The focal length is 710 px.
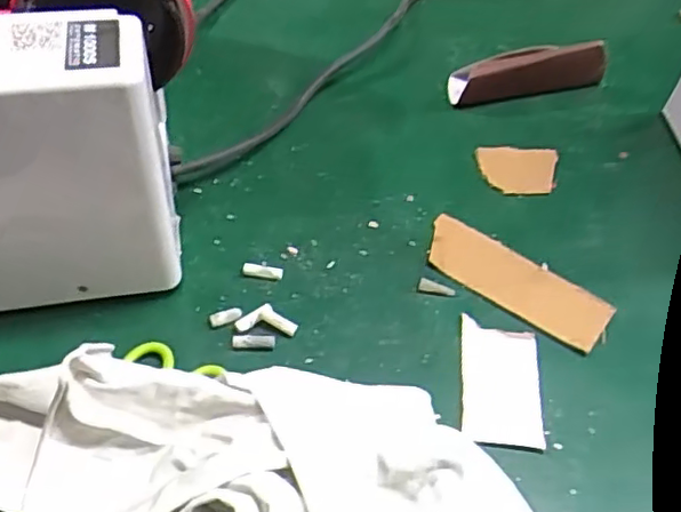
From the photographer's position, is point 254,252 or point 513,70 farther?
point 513,70

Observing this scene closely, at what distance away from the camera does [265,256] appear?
421 mm

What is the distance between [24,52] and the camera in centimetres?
29.5

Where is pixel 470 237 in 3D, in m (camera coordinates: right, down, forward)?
(0.080, -0.012, 0.438)

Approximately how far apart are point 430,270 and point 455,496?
0.479 feet

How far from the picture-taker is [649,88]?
54.1cm

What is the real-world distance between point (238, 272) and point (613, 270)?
0.23 meters

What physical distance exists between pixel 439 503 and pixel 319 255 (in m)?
0.17

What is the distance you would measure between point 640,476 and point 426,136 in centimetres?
26.4

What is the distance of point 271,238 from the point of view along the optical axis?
43.2 cm

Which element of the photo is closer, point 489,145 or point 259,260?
point 259,260

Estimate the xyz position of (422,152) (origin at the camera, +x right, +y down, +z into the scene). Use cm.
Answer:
(5.7, -7.2, 49.5)

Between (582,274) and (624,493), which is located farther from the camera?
(582,274)

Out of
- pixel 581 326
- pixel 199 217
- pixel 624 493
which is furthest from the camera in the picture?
pixel 199 217

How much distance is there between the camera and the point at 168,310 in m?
0.39

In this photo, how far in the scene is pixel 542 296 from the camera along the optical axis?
409 mm

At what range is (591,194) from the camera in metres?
0.47

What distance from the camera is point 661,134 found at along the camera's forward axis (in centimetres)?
52.3

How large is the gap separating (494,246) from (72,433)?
0.26 m

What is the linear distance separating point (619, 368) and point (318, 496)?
0.609 ft

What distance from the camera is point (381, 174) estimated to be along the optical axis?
472mm

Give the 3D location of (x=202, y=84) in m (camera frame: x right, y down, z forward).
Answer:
(-0.103, -0.128, 0.527)

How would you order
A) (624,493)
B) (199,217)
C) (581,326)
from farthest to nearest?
(199,217), (581,326), (624,493)
